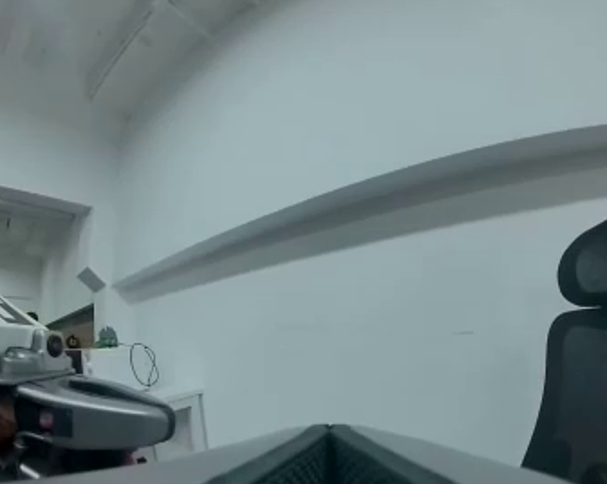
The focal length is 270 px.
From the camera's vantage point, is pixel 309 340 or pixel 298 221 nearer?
pixel 309 340

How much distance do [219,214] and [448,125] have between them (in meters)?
0.920

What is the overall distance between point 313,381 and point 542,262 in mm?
854

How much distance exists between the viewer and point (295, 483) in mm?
70

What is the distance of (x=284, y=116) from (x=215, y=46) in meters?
1.083

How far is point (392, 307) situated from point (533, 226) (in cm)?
49.8

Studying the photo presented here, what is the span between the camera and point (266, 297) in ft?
3.663

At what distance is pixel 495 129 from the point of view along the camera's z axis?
2.013 ft

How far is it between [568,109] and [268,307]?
1210 mm

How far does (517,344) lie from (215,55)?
83.13 inches

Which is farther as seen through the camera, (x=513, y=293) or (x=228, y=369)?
(x=228, y=369)

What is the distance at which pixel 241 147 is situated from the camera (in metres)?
1.180

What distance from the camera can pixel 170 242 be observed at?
4.452ft

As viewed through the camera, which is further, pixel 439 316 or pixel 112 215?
pixel 112 215

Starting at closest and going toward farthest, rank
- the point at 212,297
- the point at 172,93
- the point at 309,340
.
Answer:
1. the point at 309,340
2. the point at 212,297
3. the point at 172,93

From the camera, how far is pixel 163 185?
5.054 ft

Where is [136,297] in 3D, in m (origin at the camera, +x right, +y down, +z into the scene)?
(-1.208, 0.364, 1.807)

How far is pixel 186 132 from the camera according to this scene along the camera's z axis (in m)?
1.514

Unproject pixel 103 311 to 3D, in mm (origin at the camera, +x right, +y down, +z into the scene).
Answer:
(-1460, 458, 1739)

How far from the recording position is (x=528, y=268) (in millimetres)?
618

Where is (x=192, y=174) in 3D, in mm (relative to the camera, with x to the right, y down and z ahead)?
(-567, -351, 1368)

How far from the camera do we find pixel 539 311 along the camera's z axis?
1.883 feet

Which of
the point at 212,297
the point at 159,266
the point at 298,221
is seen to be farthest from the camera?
the point at 159,266
